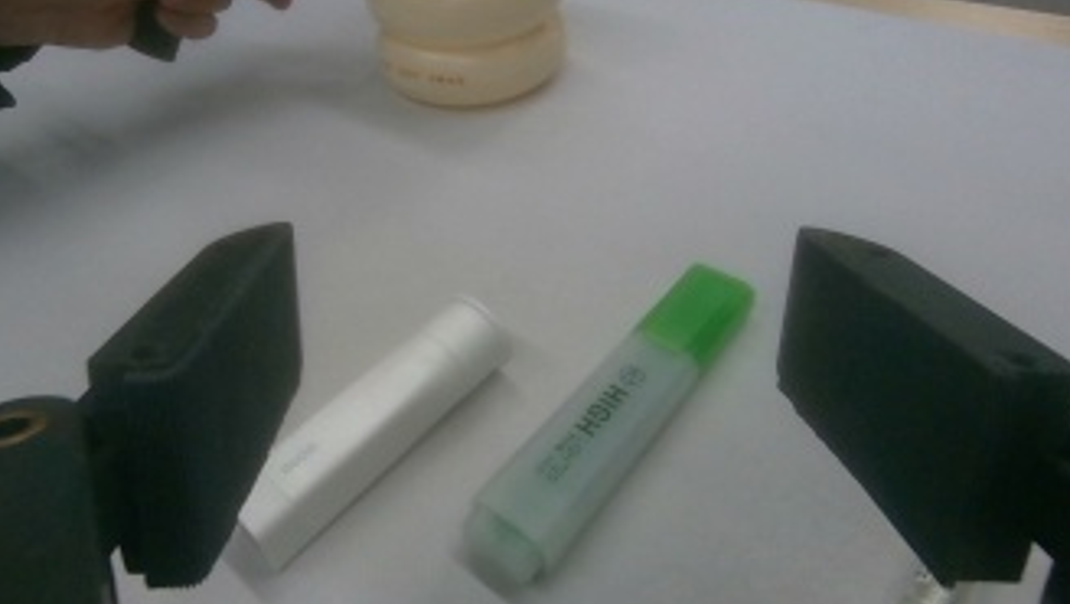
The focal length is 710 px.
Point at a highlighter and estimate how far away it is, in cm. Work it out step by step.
Location: (536, 504)
Opposite edges: (573, 394), (642, 448)
Size in pixels = sqrt((642 - 573)^2 + (448 - 394)^2) = 88 px
Real size: about 2.3 cm
Depth = focal length * real size / size in pixels = 710 * 2.3 / 88 = 18.6 cm
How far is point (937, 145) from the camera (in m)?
0.304
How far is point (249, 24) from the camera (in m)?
0.482
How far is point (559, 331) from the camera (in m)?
0.238
